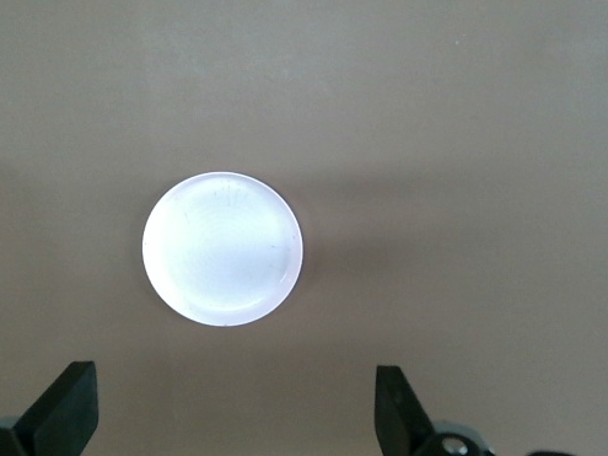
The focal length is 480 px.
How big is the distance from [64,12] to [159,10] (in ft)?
0.34

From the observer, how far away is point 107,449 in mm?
620

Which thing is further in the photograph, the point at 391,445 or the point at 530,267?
the point at 530,267

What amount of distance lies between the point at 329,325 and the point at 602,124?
0.40 m

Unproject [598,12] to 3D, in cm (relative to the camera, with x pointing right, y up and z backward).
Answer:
(32.6, 23.8, -53.2)

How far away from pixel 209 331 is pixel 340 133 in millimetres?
289

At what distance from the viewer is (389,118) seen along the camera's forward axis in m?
0.54

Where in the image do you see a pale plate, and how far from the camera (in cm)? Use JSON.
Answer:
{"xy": [222, 248], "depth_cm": 56.4}

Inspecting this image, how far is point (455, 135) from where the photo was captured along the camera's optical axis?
21.80 inches

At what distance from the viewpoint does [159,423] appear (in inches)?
24.22

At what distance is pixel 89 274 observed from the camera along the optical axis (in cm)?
56.4

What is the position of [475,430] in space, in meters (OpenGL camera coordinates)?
(0.222, -0.262, -0.643)

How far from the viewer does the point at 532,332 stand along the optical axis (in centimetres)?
61.7

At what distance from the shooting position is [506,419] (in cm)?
64.3

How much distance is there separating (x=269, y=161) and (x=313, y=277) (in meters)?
0.15

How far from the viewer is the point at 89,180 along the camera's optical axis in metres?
0.54

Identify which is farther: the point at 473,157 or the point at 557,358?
the point at 557,358

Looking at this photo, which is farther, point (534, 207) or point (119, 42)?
point (534, 207)
